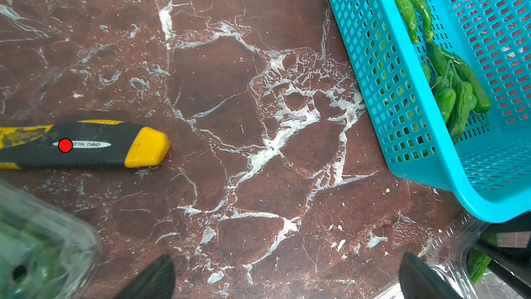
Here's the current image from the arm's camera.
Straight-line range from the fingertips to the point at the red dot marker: 0.188 m.
